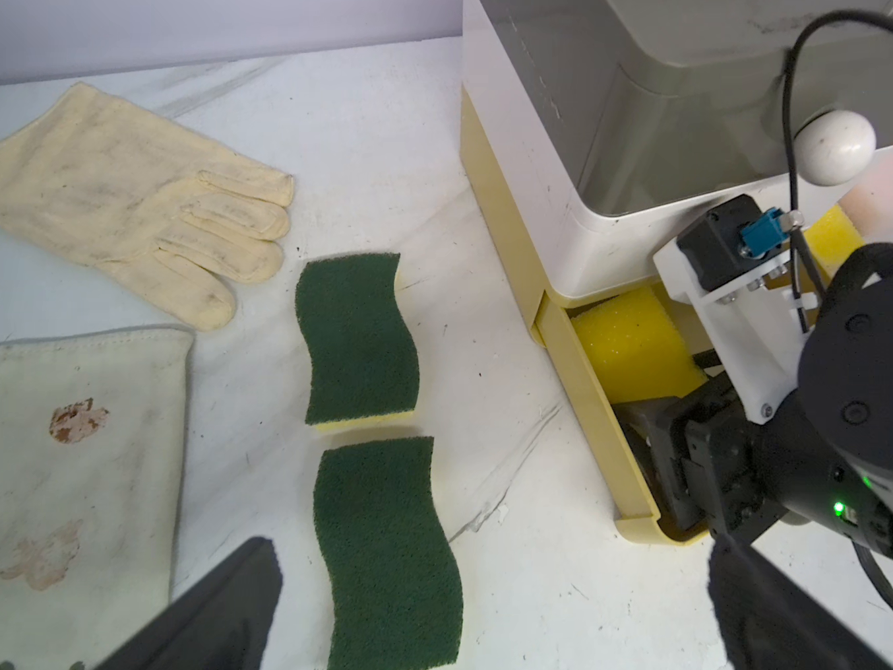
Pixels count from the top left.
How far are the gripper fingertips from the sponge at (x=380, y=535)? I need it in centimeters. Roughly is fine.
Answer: 18 cm
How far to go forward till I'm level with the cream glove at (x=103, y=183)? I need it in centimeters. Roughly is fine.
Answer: 29 cm
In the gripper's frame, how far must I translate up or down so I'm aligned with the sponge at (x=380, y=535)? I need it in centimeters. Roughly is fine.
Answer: 13 cm down
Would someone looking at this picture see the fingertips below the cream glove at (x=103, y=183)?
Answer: yes
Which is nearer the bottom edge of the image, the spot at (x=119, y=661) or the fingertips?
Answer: the spot at (x=119, y=661)
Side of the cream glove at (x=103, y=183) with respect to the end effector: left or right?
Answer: left
